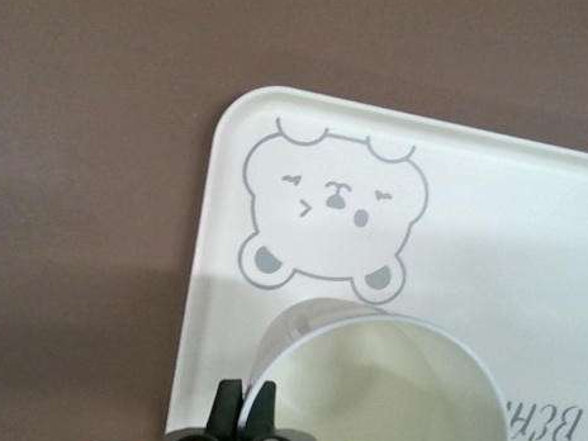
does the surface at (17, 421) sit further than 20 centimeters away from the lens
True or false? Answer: true
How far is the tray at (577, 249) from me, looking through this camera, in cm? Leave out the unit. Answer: 29.7
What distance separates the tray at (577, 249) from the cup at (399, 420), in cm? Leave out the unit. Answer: 17.4
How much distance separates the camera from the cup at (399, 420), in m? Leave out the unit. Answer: 0.195
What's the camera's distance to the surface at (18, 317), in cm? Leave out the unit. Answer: 24.1
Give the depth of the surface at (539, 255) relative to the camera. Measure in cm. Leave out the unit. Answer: 29.3
